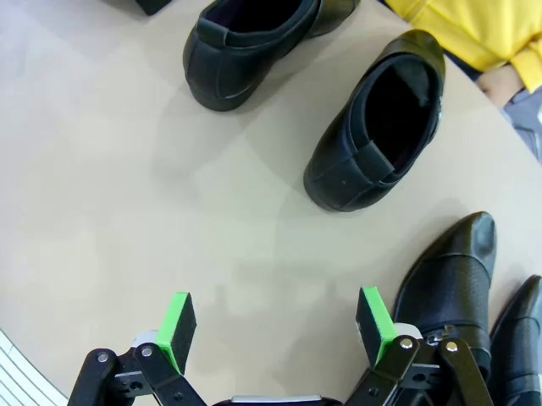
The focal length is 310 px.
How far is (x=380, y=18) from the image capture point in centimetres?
32.9

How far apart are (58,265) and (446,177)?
0.407 m

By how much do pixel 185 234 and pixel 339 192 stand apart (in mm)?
131

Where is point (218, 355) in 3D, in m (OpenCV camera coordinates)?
(-0.045, 0.127, 0.243)

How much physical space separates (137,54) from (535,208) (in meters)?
0.550

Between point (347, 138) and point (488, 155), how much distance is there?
0.258 m

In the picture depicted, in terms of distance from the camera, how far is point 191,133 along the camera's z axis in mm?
269

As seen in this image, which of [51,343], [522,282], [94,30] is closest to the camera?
[51,343]

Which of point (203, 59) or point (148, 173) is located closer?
point (203, 59)

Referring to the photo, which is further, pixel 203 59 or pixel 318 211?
pixel 318 211

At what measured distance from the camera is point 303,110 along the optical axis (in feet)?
0.948

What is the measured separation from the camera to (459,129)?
320mm

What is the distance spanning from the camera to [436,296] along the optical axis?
9.11 inches

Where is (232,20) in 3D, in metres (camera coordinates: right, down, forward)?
(-0.029, -0.141, 0.199)

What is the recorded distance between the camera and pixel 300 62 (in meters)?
0.298

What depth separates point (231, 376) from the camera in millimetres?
241

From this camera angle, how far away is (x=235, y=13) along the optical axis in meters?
0.203

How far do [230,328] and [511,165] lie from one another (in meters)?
0.407

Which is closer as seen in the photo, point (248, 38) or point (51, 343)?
point (248, 38)

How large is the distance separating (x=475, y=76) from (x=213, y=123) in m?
0.441

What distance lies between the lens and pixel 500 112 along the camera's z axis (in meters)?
0.342

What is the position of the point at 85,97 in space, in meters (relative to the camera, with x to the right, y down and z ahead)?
(-0.187, -0.113, 0.258)

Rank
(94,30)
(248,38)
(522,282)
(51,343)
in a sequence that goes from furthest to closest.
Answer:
(522,282) → (94,30) → (51,343) → (248,38)
